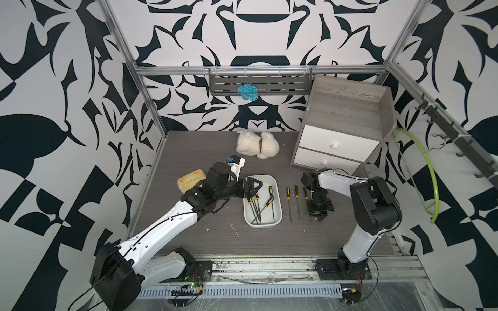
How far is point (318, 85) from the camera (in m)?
0.939
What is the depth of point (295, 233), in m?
0.847
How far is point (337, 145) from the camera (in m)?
0.847
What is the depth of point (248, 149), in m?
1.038
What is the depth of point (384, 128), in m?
0.797
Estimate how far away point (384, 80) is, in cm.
97.6
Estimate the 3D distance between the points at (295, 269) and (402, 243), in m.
0.511
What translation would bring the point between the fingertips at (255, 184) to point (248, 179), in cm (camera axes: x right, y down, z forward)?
-2.5, -3.0, -8.0
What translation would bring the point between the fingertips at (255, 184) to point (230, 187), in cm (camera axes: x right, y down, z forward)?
-8.5, -0.6, -11.1
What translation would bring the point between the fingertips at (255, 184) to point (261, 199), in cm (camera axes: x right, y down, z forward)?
3.3, 10.4, 18.7
